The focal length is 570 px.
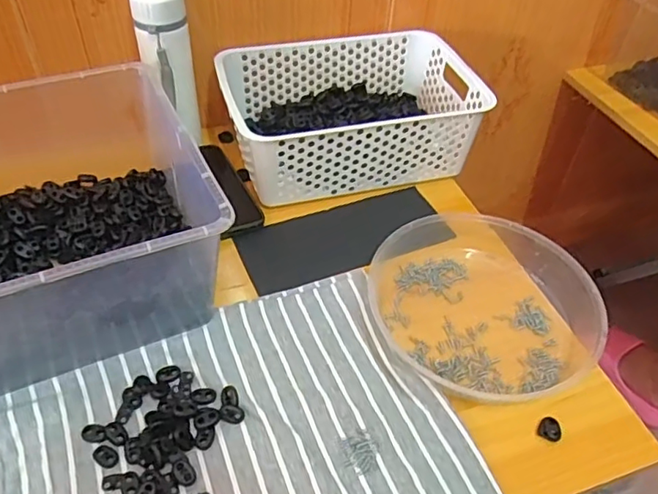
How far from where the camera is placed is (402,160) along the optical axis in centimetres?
69.7

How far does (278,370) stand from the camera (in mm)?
532

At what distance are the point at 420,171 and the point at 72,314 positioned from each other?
1.423 feet

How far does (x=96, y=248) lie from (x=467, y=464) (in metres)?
0.415

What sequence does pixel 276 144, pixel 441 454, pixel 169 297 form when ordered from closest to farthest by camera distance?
pixel 441 454 → pixel 169 297 → pixel 276 144

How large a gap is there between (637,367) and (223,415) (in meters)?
0.890

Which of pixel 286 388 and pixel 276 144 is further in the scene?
pixel 276 144

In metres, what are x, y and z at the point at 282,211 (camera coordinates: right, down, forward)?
(-0.056, -0.043, 0.687)

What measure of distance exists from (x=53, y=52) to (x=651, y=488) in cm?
108.4

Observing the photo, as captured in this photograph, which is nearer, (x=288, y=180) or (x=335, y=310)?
(x=335, y=310)

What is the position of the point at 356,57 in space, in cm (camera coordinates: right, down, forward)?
(3.9, -26.6, 79.9)

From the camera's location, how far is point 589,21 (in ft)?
3.058

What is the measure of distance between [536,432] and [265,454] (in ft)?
0.782

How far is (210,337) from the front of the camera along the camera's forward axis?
1.812 feet

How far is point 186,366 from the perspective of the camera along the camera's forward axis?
0.527 metres

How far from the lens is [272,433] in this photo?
0.488m

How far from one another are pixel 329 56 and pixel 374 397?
0.482 metres

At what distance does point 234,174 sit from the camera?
2.357ft

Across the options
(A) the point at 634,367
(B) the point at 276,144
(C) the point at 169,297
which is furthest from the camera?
(A) the point at 634,367

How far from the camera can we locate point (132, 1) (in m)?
0.624

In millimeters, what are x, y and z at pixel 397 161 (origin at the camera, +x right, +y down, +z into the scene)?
(84, -104, 695)

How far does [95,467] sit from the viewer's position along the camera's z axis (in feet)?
1.516

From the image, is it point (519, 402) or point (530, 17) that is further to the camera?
point (530, 17)
